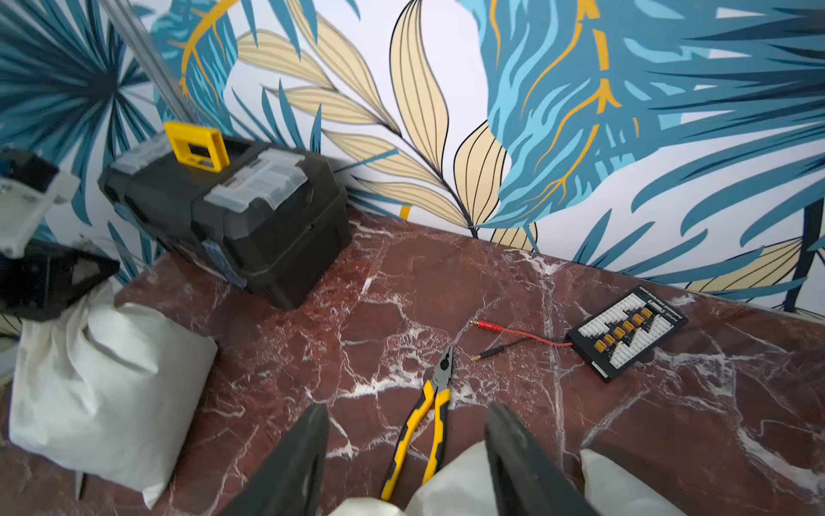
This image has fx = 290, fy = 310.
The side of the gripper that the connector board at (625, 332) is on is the right.
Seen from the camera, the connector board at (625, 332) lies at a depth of 38.1 cm.
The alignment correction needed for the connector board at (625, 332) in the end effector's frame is 28.8 cm to the right and 17.0 cm down.
